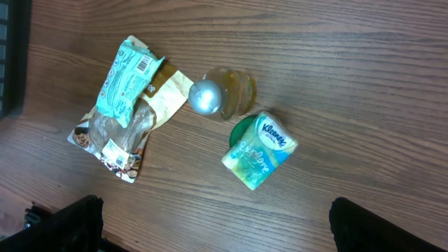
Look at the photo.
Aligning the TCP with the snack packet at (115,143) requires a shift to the left.
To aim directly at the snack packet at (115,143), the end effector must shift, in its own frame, down.
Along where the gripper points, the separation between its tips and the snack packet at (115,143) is 0.271 meters.
